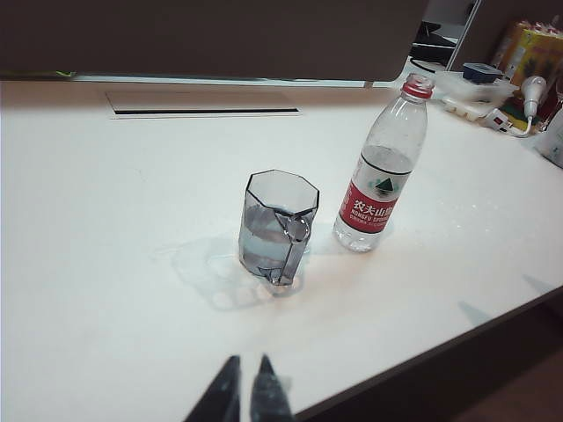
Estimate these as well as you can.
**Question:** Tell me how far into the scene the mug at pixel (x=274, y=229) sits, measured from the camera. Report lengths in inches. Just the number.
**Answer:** 15.9

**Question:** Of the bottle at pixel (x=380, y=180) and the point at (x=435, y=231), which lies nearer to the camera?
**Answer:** bottle at pixel (x=380, y=180)

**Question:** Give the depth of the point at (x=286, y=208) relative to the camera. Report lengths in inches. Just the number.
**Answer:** 17.9

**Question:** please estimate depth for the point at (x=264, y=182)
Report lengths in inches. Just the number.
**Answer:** 17.5

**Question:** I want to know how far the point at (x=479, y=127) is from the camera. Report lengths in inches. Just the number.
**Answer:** 42.7

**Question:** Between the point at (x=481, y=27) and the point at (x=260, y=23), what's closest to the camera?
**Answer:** point at (x=260, y=23)

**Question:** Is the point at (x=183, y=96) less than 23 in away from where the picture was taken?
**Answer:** No

